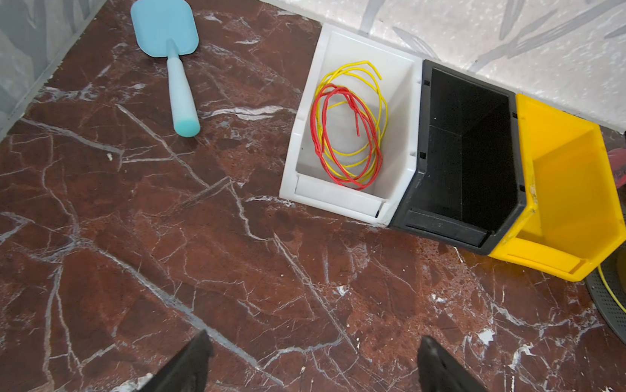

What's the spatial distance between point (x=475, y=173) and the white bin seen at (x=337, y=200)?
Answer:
approx. 192 millimeters
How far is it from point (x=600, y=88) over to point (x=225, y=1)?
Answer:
approx. 632 millimeters
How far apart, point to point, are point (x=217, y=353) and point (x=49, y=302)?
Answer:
approx. 152 millimeters
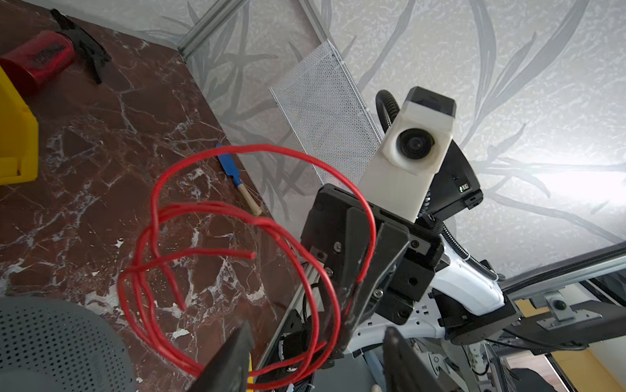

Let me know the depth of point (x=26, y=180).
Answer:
approx. 300 millimeters
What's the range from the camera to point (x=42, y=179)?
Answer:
approx. 337 millimeters
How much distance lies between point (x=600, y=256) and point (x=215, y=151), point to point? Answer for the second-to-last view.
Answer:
approx. 444 millimeters
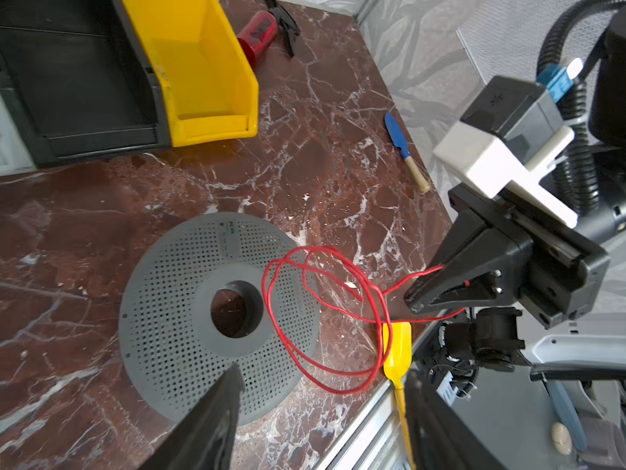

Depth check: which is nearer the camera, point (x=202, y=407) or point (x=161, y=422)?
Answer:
point (x=202, y=407)
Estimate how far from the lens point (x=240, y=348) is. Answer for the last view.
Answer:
approx. 268 millimeters
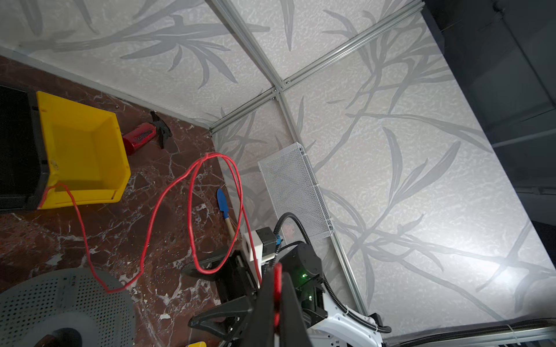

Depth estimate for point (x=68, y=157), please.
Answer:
approx. 396 millimeters
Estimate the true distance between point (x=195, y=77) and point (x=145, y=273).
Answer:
approx. 558 millimeters
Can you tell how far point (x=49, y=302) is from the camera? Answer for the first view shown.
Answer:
approx. 218 millimeters
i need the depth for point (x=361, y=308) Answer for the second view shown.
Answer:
approx. 128 millimeters
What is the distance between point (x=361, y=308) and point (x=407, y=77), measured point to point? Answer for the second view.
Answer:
approx. 663 millimeters
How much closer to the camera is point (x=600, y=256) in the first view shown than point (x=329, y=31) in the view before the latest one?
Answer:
350 millimeters
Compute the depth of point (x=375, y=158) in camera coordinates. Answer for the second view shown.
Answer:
approx. 176 millimeters
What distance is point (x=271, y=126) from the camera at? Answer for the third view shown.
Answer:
approx. 455 millimeters
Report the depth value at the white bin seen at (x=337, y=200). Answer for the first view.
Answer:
approx. 263 millimeters
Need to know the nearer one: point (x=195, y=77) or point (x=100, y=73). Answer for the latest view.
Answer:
point (x=100, y=73)
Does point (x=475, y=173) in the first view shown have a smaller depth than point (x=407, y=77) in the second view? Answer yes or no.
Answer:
yes
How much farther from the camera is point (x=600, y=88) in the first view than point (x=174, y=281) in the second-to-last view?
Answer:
187 millimeters
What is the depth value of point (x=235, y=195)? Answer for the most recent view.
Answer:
approx. 946 millimeters
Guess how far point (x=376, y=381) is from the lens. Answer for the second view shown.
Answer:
approx. 853 millimeters
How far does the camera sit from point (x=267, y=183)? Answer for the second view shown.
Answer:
approx. 834 millimeters
